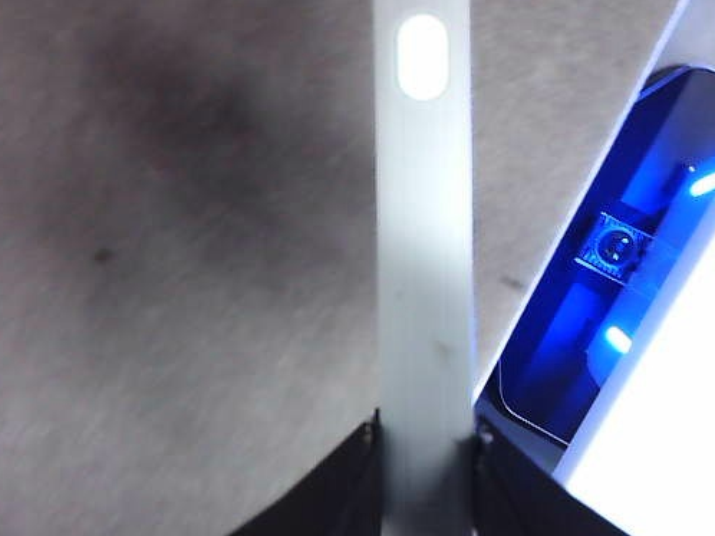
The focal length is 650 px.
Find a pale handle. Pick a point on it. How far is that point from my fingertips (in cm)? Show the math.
Where the fingertips would meet: at (432, 463), depth: about 12.3 cm
Pale handle: at (422, 247), depth: about 11.3 cm
Ahead = object depth - fingertip depth = 11.3 - 12.3 = -1.0 cm
Right of the fingertips: about -0.2 cm
Down from the fingertips: about -4.0 cm
Straight-line distance = sqrt(ahead^2 + right^2 + down^2) = sqrt((-1.0)^2 + (-0.2)^2 + (-4.0)^2) = 4.1 cm
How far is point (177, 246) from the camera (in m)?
0.255
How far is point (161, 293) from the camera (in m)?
0.257
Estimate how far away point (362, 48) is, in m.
0.245
